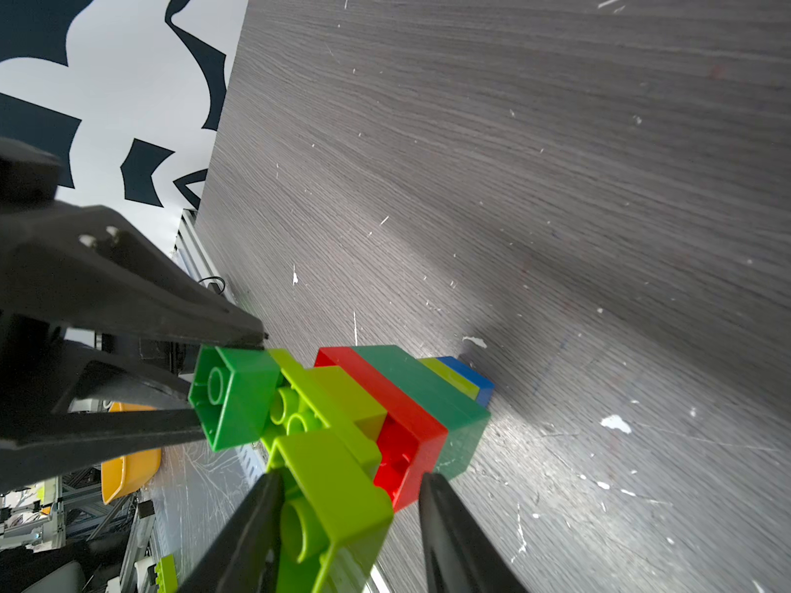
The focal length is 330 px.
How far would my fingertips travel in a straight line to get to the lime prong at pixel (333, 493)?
16 millimetres
